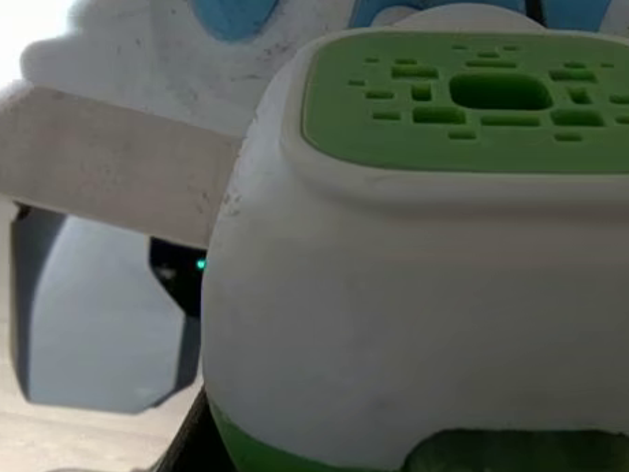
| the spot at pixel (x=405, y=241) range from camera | 0.071 meters. |
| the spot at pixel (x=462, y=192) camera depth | 0.072 meters. |
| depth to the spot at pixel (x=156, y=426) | 1.411 meters. |
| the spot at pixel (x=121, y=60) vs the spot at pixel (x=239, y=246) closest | The spot at pixel (x=239, y=246). |
